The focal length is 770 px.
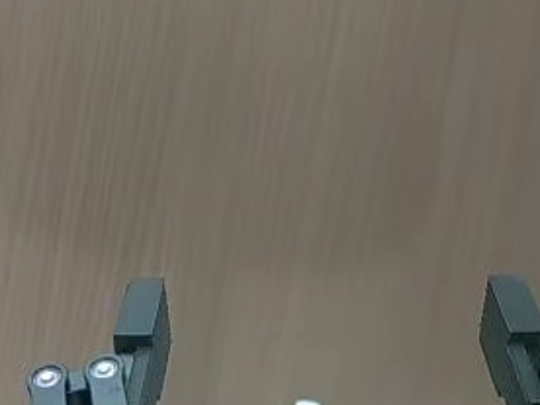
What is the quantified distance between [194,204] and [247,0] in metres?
0.120

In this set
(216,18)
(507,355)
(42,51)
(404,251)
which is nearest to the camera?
(507,355)

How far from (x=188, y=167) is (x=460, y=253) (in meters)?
0.280

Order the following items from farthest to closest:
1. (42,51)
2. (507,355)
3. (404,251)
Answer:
(404,251) → (42,51) → (507,355)

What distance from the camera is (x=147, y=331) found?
0.167 meters

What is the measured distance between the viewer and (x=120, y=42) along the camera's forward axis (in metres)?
0.389

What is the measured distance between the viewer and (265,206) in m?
0.479

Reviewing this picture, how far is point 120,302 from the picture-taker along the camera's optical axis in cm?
42.7

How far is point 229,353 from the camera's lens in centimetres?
49.0

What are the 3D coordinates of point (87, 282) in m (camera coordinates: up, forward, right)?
(-0.041, 0.411, -0.095)

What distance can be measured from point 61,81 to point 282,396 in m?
0.269

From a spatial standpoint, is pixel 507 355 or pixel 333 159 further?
pixel 333 159

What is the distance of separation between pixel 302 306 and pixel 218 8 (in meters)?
0.209

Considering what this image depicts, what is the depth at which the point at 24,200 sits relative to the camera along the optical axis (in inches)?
14.85

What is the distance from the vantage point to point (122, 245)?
1.374ft

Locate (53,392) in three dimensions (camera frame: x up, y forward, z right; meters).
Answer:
(-0.037, 0.157, -0.043)

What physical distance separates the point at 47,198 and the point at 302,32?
18.2 centimetres

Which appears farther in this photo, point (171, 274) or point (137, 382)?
point (171, 274)

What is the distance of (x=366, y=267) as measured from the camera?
0.555 meters

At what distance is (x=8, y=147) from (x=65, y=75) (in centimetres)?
4.4

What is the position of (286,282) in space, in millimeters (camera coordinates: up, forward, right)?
(-51, 507, 11)

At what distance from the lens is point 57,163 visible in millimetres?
384

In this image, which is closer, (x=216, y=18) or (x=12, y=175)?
(x=12, y=175)
